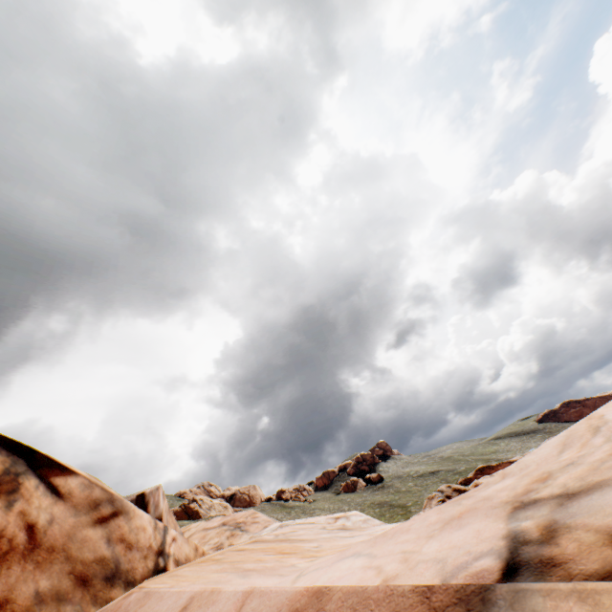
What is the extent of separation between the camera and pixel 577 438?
362 centimetres

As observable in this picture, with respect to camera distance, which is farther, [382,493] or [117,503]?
[382,493]

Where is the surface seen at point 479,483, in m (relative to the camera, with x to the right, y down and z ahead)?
(34.47, 35.23, 60.78)

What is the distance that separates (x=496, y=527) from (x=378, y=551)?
50.8 inches

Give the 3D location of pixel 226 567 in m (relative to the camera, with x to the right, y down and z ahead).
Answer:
(-1.21, 3.95, 4.62)

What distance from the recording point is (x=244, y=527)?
21.7 m

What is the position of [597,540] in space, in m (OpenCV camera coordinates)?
(1.72, 1.39, 1.81)

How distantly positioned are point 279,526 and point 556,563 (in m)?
24.0

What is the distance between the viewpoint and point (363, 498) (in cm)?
7919

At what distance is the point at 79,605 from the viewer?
16.1 ft

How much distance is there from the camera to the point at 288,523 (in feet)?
69.9

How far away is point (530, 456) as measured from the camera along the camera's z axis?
154 inches

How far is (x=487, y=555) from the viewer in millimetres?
2184

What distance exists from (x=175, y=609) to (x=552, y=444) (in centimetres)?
457

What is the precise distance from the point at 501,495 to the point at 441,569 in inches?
60.9

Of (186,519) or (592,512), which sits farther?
(186,519)

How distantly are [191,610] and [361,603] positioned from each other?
184 centimetres

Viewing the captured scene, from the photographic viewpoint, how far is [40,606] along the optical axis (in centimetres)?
451

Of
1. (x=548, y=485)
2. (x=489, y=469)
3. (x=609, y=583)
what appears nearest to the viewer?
(x=609, y=583)

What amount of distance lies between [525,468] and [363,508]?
3272 inches

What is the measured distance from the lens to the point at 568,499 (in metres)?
2.52

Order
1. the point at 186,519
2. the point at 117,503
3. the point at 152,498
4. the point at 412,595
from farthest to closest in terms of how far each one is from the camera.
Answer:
the point at 186,519 → the point at 152,498 → the point at 117,503 → the point at 412,595
